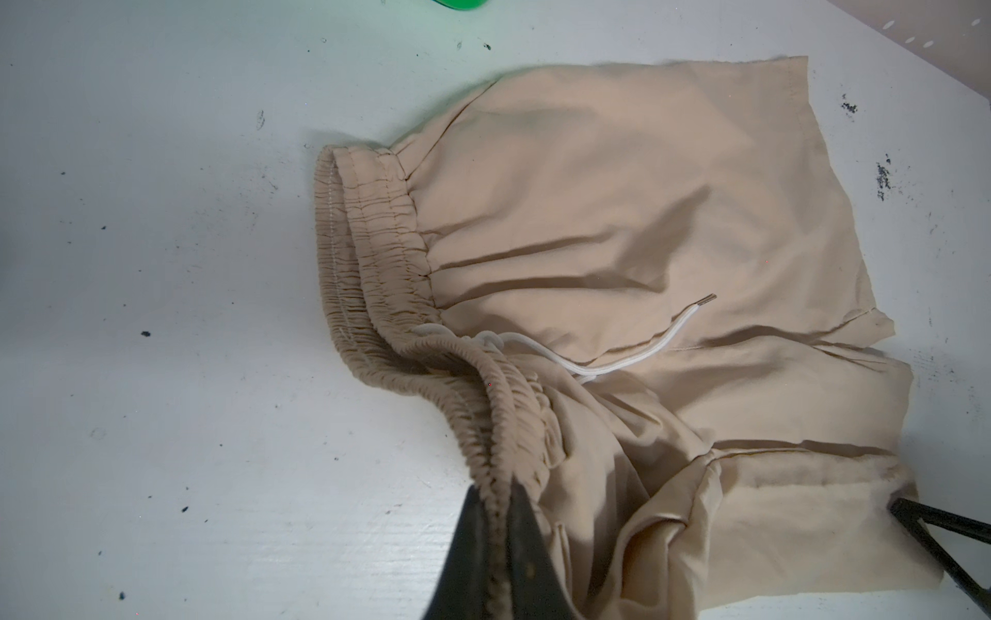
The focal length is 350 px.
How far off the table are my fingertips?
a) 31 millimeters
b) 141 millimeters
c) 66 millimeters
b) 141 millimeters
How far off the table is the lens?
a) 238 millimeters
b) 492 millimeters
a) 238 millimeters
